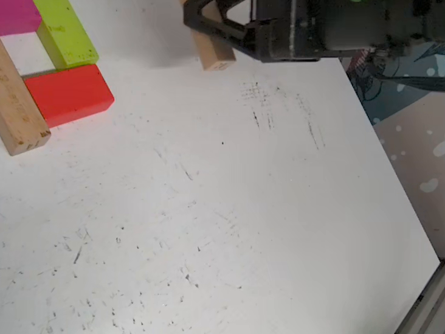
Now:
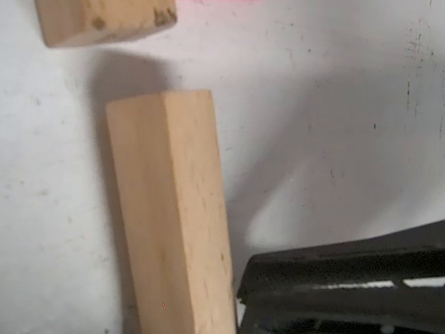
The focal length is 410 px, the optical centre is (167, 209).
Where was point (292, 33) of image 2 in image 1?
[129, 117]
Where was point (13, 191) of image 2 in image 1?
[7, 199]
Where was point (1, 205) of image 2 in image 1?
[4, 203]
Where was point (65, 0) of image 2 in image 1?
[10, 139]
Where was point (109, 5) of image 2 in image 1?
[22, 136]
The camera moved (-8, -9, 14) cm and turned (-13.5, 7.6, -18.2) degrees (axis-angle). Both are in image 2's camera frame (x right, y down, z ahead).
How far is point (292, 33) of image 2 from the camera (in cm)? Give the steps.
Match in image 1: (129, 117)
Lens distortion: small, but non-square pixels can throw off triangulation
Depth ≈ 14.8 cm
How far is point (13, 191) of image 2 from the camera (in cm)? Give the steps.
Match in image 1: (7, 199)
Lens distortion: small
With the camera's turn undone = (7, 199) rotated by (13.5, -7.6, 18.2) degrees = (-40, 32)
Disparity in y = 32 - 191 = -159 px
Pixels from centre = 32 - 209 = -177 px
Depth = (focal length * move down - pixels from centre * move ahead) / disparity = (410 * (-9) - (-177) * 14) / (-159) = (-3690 - (-2478)) / (-159) = -1212 / (-159) = 7.6 cm
